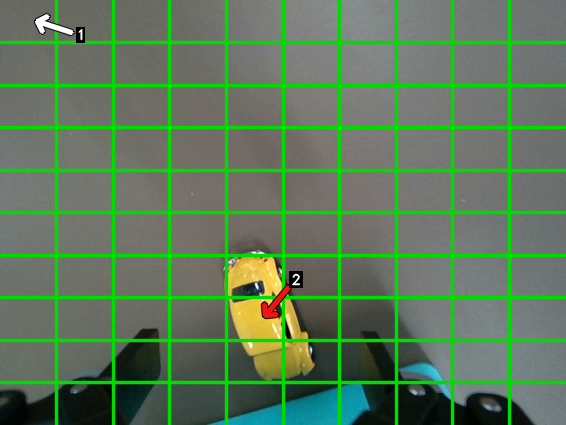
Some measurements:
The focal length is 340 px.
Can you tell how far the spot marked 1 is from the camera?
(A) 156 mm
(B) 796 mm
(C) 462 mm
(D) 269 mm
(D)
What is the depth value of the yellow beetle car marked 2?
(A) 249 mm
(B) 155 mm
(A)
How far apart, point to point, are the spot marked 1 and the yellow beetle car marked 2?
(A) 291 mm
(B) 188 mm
(A)
